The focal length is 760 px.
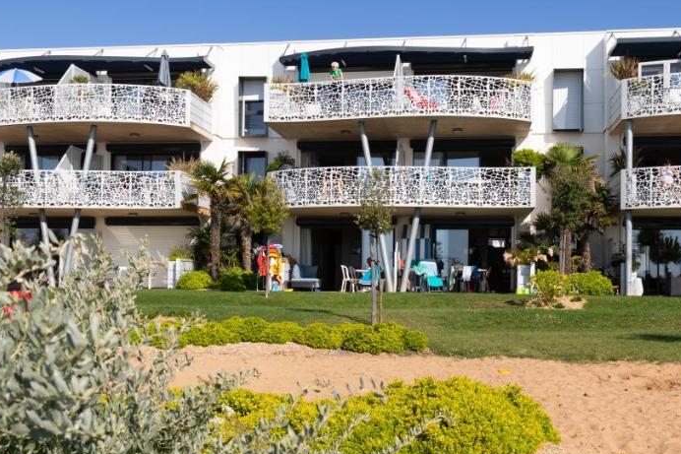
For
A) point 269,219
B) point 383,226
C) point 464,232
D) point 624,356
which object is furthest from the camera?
point 464,232

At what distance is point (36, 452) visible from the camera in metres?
1.85

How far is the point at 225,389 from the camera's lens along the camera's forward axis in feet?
8.86

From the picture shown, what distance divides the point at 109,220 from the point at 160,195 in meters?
3.85

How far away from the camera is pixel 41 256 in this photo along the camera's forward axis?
175 cm

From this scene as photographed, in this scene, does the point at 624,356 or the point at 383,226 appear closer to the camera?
the point at 624,356

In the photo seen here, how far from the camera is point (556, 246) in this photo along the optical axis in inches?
923

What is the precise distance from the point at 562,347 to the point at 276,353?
4649 mm

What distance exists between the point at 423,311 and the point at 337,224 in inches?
366

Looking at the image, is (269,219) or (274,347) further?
(269,219)

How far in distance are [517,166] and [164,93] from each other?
471 inches

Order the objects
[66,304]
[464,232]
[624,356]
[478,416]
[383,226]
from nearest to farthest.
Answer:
[66,304]
[478,416]
[624,356]
[383,226]
[464,232]

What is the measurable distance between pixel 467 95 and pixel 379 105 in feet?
9.30

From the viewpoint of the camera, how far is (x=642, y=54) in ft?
83.6

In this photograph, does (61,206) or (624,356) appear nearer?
(624,356)

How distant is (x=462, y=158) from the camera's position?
27.2 m

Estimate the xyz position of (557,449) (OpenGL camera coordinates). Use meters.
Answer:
(1.84, -1.88, -6.33)

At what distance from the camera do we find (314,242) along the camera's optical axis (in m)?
27.2

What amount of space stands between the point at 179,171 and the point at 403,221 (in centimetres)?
773

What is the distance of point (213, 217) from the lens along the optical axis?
2416 centimetres

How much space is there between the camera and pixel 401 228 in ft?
84.3

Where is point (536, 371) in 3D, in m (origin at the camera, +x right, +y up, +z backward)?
(2.66, -1.96, -10.20)

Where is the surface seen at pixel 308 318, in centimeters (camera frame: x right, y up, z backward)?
(-66, -189, -1559)
